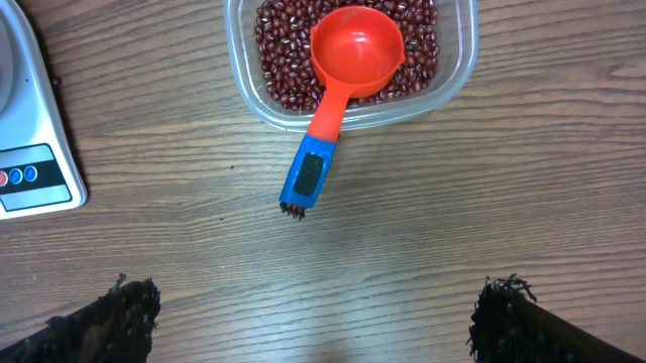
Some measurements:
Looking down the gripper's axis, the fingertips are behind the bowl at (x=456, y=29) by 16.5 cm.
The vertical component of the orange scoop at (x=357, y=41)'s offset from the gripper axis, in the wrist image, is 6.4 cm up.
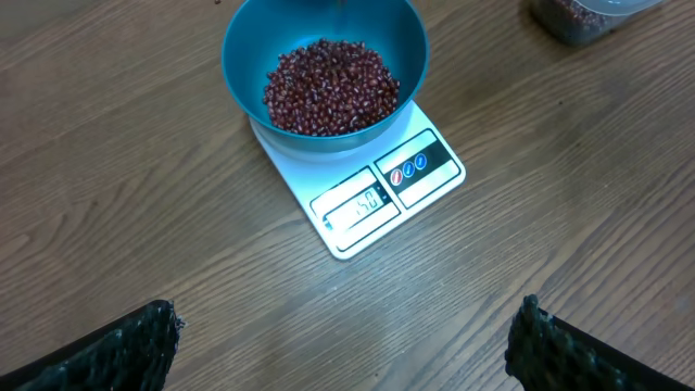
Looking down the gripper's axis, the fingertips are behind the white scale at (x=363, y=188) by 23.2 cm.
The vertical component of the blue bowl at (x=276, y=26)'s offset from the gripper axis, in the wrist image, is 7.0 cm up.
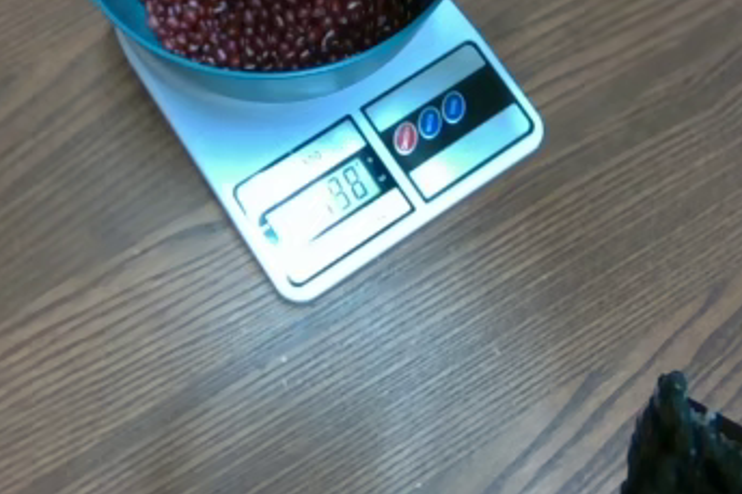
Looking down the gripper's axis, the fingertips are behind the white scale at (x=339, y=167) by 23.0 cm.
